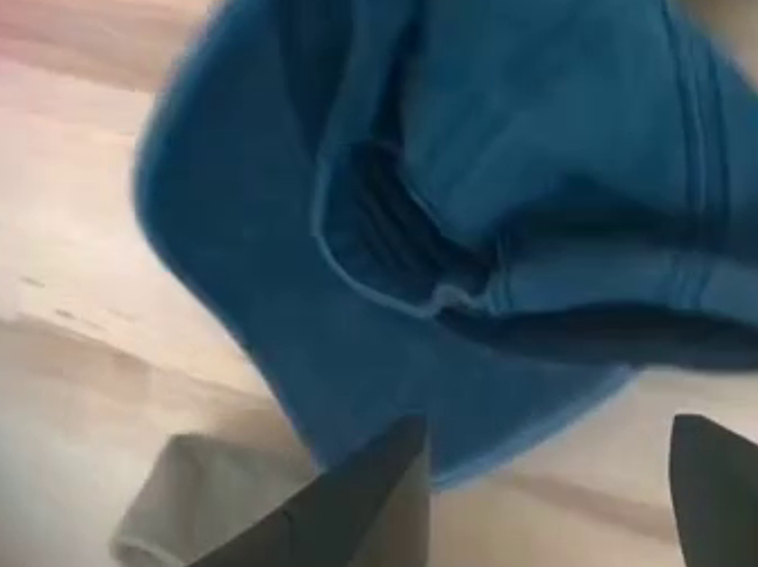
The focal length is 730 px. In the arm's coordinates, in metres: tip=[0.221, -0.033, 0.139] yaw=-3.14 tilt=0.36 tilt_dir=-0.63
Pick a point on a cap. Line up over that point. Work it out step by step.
Cap: pixel (495, 181)
Going straight down, the gripper lands at: (634, 333)
Offset right in the picture ≈ -0.041 m
Offset up in the picture ≈ 0.043 m
Picture right, in the arm's axes = (cos(yaw), sin(yaw)) = (cos(-3.14), sin(-3.14)) = (-1.000, -0.002)
Picture up, in the arm's axes = (-sin(yaw), cos(yaw)) = (0.002, -1.000)
Move = offset right · picture right + offset up · picture up = -0.041 · (-1.000, -0.002) + 0.043 · (0.002, -1.000) = (0.041, -0.043) m
New position = tip + move = (0.221, -0.033) + (0.041, -0.043) = (0.262, -0.076) m
Distance to move = √(0.041² + (-0.043)²) = 0.059 m
Lined up to begin with (within 0.02 m)? 0.059 ≥ 0.02, so no
